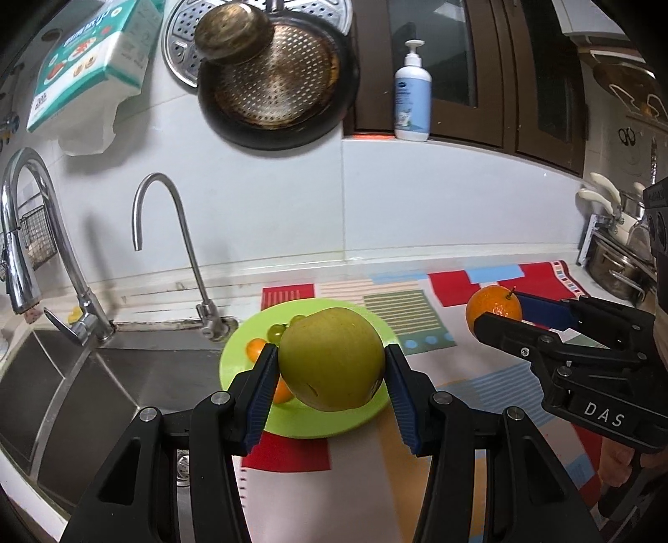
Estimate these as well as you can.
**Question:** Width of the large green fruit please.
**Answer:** 4.7 cm

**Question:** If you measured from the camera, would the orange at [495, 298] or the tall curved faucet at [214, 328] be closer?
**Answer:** the orange

